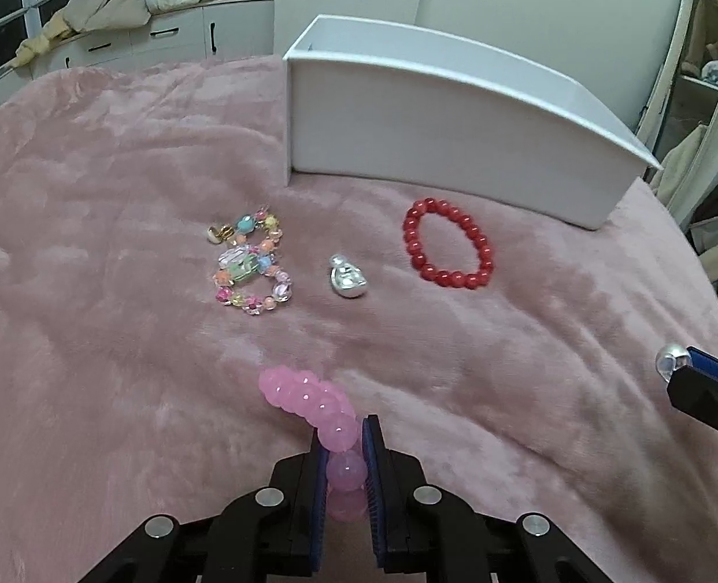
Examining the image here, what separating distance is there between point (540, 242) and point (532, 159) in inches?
2.44

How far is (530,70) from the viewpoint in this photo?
0.971ft

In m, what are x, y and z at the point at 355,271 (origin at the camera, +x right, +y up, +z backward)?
(-0.002, 0.011, -0.205)

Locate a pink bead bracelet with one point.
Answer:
(313, 399)

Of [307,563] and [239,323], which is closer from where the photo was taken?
[307,563]

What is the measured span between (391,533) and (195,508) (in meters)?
0.104

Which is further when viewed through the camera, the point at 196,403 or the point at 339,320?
the point at 339,320

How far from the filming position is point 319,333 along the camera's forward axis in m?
0.186

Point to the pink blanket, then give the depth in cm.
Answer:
(47, 289), 17.3 cm

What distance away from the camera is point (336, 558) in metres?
0.115

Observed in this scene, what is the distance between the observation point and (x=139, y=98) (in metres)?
0.336

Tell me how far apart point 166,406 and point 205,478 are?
0.136 ft

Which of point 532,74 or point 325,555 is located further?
point 532,74

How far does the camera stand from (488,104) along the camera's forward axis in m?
0.194

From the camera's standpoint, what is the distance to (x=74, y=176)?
0.241 m

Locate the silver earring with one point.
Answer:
(670,360)

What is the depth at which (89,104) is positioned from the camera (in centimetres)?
32.1

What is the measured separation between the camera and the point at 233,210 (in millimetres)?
233

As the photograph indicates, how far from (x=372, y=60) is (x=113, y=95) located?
1.314 feet

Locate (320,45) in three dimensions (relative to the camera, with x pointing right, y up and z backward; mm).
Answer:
(-33, 248, -291)

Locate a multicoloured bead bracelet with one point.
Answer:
(250, 263)

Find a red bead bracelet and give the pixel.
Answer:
[446,252]
